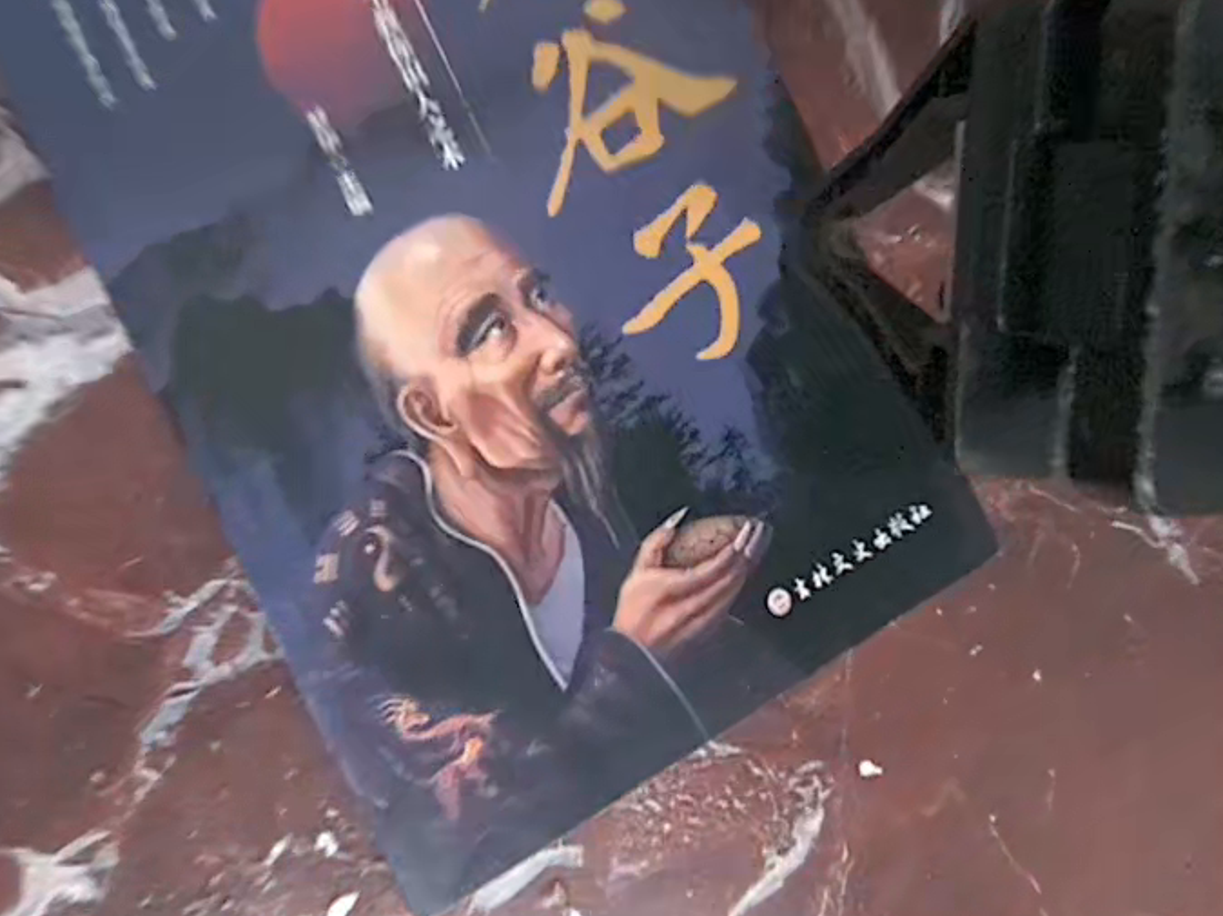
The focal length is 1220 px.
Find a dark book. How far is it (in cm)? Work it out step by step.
Position in the image: (414, 127)
Edge pixels: (171, 411), (796, 124)
Apparent size = √((796 - 171)² + (411 - 124)²) = 688 px
Physical size ≈ 14.6 cm
Depth = focal length × physical size / apparent size = 1220 × 14.6 / 688 = 25.9 cm
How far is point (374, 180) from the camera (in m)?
0.251
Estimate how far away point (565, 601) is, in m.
0.255
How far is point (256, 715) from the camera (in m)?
0.252
